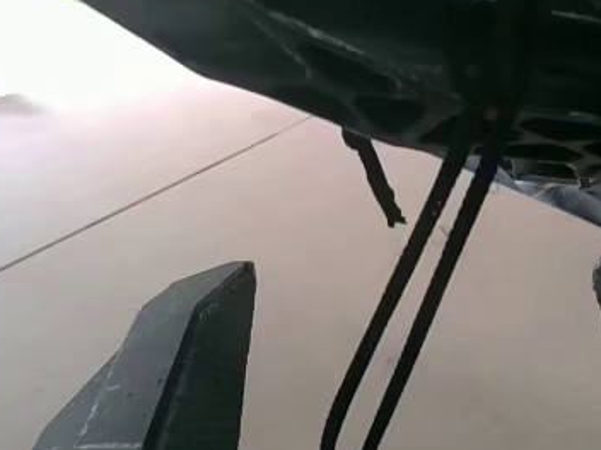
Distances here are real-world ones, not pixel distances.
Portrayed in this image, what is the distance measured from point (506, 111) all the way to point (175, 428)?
5.2 centimetres

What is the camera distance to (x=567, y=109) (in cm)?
8.5

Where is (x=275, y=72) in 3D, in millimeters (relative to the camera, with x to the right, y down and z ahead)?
(-3, -19, 85)

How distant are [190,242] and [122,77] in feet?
0.845

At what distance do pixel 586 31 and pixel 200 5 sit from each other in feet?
0.157

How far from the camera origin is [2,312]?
280mm

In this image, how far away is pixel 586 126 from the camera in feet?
0.296

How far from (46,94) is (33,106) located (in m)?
0.027

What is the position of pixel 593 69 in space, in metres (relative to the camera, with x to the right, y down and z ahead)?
(0.038, -0.020, 0.085)

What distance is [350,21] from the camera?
0.074m

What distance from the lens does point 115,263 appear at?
33.1 centimetres

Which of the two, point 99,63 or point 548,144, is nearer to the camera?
point 548,144

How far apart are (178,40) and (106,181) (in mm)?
335

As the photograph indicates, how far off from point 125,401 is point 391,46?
0.047 meters

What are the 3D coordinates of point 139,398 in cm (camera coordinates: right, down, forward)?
(-1.5, 1.7, 6.6)

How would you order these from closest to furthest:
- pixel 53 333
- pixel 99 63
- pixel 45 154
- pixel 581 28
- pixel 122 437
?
1. pixel 122 437
2. pixel 581 28
3. pixel 53 333
4. pixel 45 154
5. pixel 99 63

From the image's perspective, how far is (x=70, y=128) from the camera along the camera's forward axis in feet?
1.494

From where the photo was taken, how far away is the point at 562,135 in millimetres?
94

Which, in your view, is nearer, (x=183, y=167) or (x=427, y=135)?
(x=427, y=135)

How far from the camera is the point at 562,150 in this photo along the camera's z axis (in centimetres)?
10.0

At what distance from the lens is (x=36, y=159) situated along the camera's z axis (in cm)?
40.5

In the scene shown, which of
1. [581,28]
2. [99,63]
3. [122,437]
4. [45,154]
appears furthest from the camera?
[99,63]
